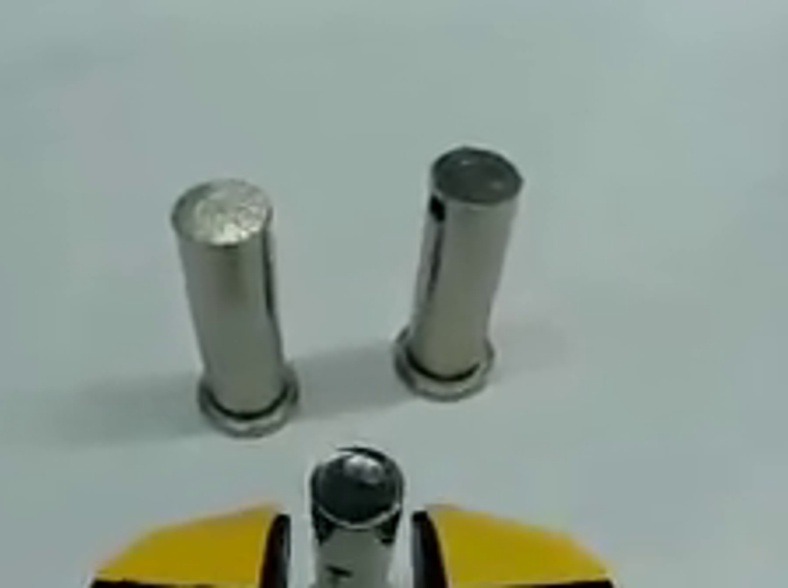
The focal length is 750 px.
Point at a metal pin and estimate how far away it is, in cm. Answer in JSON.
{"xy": [225, 218], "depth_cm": 14.3}
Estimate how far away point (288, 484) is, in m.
0.164
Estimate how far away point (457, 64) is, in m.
0.309
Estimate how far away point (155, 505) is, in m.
0.158
